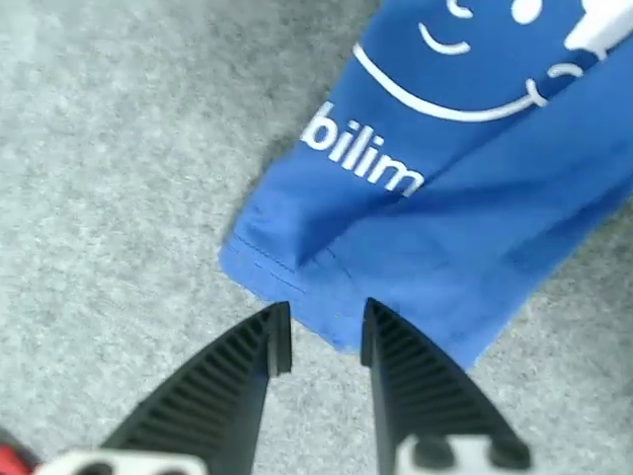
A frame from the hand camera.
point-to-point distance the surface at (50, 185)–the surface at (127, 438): 19 centimeters.
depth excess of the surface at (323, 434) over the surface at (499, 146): 6 centimeters.
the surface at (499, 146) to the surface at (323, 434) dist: 17 centimeters.
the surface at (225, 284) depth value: 23 centimeters.
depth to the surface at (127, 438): 8 centimeters.
